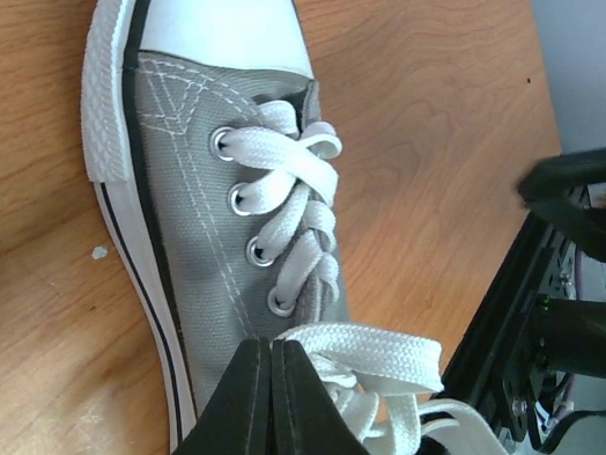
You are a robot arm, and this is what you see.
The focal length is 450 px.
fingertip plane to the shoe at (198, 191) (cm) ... 4
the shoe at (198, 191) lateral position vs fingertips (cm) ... left 2
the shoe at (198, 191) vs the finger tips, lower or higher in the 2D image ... higher
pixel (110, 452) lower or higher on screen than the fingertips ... lower
